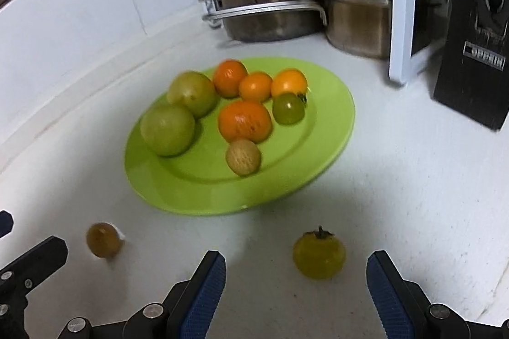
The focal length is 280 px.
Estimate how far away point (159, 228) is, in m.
0.196
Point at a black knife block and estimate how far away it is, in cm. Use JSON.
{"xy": [488, 24], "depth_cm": 17.5}
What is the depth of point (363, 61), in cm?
33.1
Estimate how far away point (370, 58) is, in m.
0.333
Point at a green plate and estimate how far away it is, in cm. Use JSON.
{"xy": [314, 139], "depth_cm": 22.2}
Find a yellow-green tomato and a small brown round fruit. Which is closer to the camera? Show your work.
Yellow-green tomato: pixel (318, 255), depth ≈ 14.9 cm
Small brown round fruit: pixel (102, 239), depth ≈ 17.0 cm
Depths: 14.9 < 17.0
Answer: yellow-green tomato
